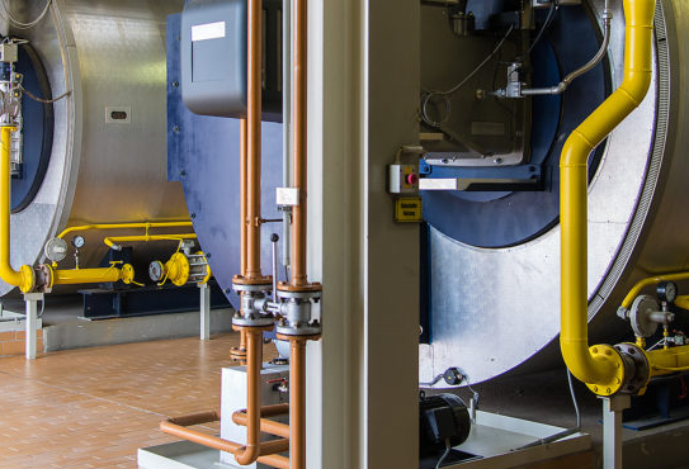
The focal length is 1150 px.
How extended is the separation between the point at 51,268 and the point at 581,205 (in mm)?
6078

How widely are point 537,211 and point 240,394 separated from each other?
65.2 inches

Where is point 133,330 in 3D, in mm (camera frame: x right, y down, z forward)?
(-1843, 835, 10112)

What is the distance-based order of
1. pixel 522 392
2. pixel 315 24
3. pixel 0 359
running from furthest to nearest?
1. pixel 0 359
2. pixel 522 392
3. pixel 315 24

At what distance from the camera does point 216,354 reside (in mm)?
9417

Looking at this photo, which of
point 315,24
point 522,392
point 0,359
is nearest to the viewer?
point 315,24

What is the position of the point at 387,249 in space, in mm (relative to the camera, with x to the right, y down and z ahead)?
(143, 47, 3834)

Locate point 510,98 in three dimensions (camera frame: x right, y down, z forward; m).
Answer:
(0.77, -0.63, 5.31)

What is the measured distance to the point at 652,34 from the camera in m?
4.81

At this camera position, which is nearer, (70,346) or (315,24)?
(315,24)

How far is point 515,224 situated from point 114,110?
550 centimetres

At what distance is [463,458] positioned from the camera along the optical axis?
487 centimetres

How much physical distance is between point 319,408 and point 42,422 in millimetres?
3611

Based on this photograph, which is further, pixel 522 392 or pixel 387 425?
pixel 522 392

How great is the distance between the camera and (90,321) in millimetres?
9888

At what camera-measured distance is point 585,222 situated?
468 centimetres

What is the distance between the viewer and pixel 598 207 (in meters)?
5.21

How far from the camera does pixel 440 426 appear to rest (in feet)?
15.7

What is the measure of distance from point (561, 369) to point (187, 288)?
534 centimetres

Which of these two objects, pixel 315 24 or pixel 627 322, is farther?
pixel 627 322

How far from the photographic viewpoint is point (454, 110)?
16.8ft

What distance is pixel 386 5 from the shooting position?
12.4 feet

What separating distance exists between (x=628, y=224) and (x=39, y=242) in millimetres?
6274
